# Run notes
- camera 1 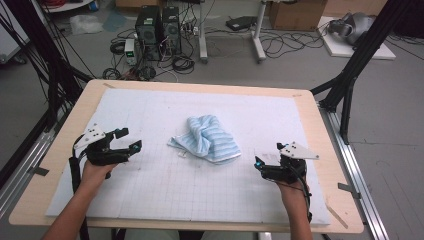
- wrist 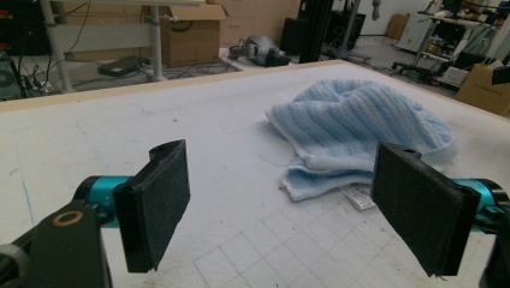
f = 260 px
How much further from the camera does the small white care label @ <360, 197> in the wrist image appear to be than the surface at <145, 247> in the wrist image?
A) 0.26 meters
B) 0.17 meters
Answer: B)
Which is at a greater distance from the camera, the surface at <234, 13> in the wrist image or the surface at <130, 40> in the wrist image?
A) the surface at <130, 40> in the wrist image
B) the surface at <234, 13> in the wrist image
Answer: B)
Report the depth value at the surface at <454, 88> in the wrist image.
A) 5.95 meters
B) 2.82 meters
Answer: B)
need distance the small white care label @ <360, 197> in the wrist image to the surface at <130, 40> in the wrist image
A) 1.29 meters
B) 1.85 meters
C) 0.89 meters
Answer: B)
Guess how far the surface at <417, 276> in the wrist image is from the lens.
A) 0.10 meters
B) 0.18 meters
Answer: B)
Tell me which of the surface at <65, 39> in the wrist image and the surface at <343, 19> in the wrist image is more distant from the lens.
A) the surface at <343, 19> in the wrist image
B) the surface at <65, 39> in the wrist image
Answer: A)
